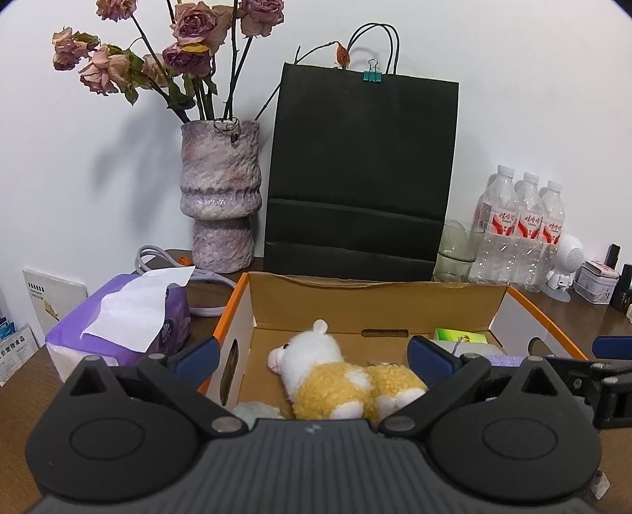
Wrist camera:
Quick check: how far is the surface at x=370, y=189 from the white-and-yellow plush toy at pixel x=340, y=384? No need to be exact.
Close to 28cm.
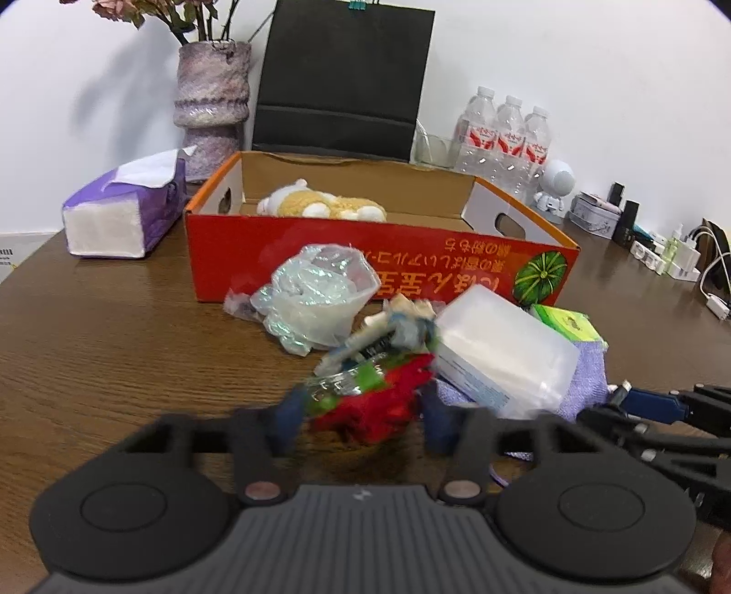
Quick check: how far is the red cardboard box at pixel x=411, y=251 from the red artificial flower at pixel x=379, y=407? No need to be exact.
Close to 13cm.
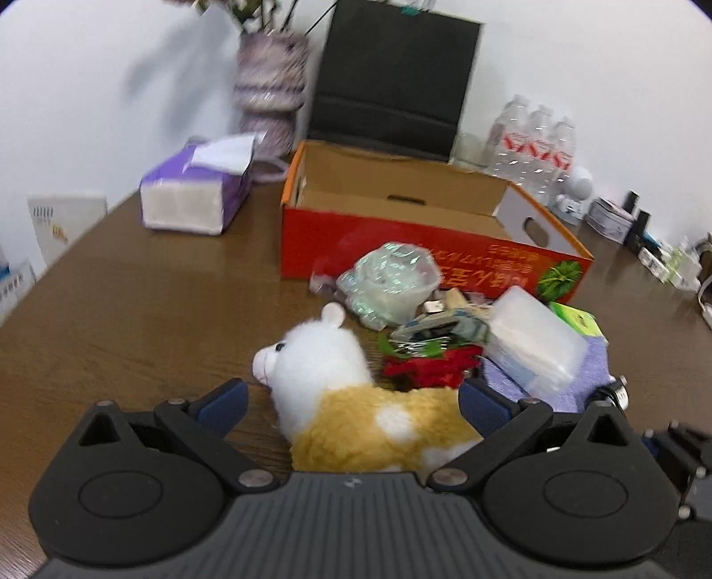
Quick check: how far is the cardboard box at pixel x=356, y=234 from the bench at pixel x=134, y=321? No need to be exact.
Close to 20cm.
